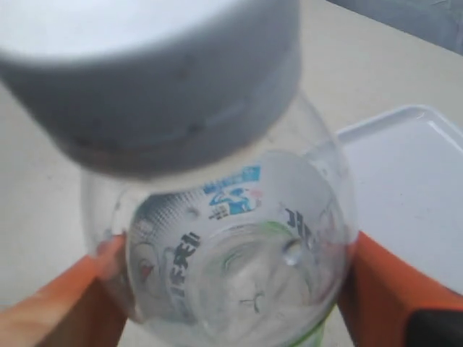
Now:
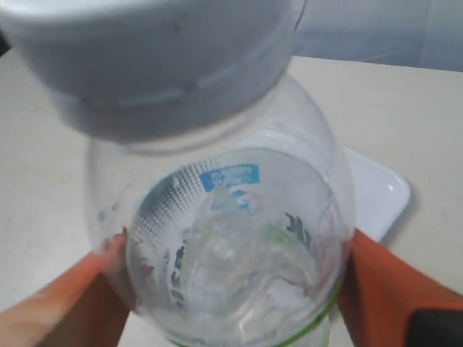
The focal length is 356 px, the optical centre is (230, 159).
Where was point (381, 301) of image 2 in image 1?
on the gripper
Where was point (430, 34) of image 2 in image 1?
out of view
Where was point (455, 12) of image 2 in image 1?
out of view
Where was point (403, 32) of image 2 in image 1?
out of view
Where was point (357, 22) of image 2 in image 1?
out of view
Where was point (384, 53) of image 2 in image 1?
out of view
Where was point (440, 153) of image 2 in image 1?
out of view
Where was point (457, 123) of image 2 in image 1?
out of view
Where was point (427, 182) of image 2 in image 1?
out of view
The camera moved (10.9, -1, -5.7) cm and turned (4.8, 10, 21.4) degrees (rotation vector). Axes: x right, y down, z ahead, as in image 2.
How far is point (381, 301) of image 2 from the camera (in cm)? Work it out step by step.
Match in image 1: it moves with the camera, so can't triangulate
Depth ~ 8.5 cm
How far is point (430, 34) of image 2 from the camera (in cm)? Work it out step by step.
Match in image 1: out of view, so can't triangulate
Depth ~ 54.0 cm
